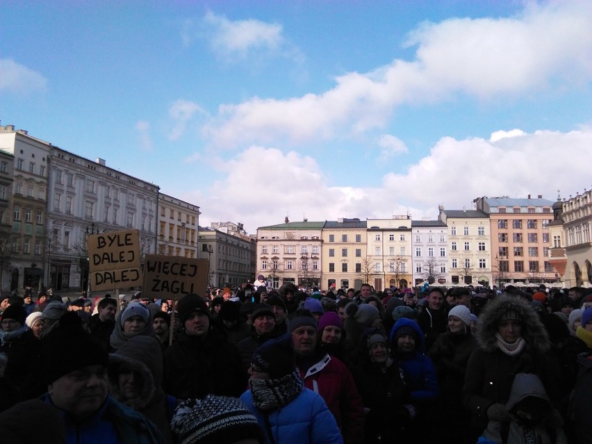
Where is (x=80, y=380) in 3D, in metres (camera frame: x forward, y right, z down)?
(2.28, -1.02, 0.75)

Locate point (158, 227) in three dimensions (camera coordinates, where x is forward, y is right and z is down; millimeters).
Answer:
(73938, -21072, 854)

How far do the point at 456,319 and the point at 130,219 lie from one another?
2604 inches

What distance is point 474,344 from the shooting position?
5730 mm

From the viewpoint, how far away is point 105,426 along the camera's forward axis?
2305 mm

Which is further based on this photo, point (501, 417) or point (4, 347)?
point (4, 347)

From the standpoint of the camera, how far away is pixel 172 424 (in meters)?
2.08

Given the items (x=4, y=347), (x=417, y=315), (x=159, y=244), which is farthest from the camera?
(x=159, y=244)

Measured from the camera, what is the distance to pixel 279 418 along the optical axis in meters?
2.92

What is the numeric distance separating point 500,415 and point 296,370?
6.34 feet

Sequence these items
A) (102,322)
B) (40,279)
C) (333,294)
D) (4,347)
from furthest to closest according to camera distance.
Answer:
(40,279) > (333,294) > (102,322) > (4,347)

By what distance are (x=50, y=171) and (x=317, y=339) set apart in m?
56.5

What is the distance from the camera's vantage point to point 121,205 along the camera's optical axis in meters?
64.9

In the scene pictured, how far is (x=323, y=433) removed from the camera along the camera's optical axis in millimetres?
2965

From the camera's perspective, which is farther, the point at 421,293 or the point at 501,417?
the point at 421,293

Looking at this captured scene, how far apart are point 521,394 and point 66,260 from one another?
58119 mm

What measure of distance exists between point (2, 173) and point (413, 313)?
51139mm

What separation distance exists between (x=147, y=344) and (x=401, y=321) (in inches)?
117

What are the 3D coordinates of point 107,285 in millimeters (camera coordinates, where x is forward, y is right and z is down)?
(7895, -3093, 1048)

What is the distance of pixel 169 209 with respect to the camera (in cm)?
7756

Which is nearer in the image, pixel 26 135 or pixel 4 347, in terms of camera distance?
pixel 4 347

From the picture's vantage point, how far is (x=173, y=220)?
7856 cm

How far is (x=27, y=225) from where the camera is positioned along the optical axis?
51.0 m
